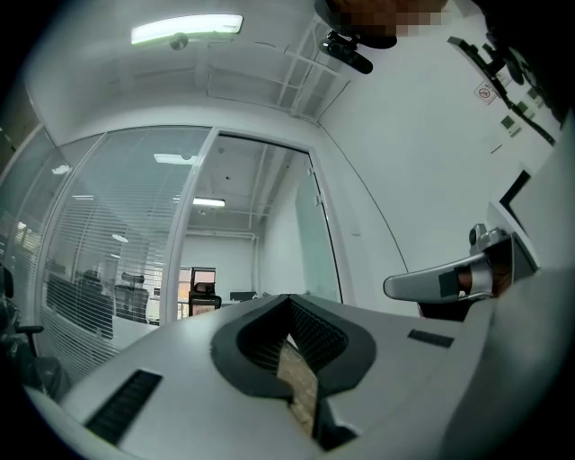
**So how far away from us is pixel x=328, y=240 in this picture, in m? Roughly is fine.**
1.0

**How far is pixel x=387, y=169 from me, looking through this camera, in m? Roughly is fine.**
0.8

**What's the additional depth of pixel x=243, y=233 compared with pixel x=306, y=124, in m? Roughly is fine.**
2.9

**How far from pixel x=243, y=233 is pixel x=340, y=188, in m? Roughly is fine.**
3.9

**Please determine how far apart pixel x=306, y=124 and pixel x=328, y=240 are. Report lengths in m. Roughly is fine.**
1.7

